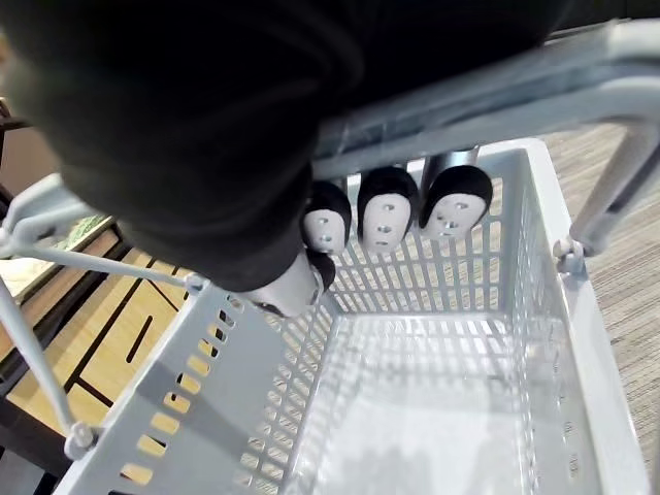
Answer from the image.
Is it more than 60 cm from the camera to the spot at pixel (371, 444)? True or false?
False.
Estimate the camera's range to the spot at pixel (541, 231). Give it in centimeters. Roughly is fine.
Around 16 cm.
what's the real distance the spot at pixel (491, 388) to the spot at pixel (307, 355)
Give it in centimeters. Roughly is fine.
Around 19 cm.
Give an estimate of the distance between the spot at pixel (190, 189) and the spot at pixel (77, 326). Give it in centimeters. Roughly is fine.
Around 92 cm.
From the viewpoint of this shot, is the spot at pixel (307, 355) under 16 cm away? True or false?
False.
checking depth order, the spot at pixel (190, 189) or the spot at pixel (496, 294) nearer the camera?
The spot at pixel (190, 189).
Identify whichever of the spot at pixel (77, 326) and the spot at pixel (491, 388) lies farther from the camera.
The spot at pixel (77, 326).
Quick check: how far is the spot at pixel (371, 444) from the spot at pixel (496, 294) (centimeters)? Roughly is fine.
Around 19 cm.
